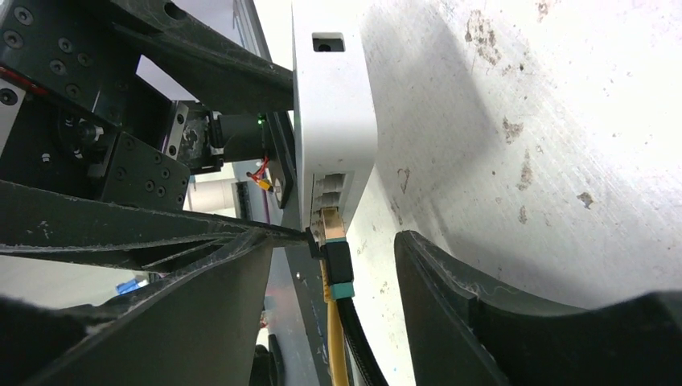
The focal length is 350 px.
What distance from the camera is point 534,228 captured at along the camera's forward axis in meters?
0.115

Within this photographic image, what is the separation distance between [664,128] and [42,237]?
177 mm

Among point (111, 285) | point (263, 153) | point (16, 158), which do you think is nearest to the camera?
point (16, 158)

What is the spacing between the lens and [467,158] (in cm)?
13.9

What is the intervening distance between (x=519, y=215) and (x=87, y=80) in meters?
0.177

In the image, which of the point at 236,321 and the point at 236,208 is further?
the point at 236,208

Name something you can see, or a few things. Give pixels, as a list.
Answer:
- yellow cable (334, 354)
- black cable (359, 346)

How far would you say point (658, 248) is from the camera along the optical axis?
0.083 m

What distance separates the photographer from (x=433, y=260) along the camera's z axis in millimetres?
103

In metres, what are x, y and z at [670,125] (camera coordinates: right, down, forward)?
(0.075, -0.015, 0.078)

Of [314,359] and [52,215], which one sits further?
[314,359]

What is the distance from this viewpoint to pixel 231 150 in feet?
1.431

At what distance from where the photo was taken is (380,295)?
0.232 m

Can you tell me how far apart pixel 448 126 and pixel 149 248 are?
0.457ft

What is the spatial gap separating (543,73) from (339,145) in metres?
0.065

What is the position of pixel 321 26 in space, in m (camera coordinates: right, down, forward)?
(-0.006, -0.055, 0.115)

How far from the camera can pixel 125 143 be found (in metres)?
0.161

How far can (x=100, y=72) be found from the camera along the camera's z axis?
14.9cm
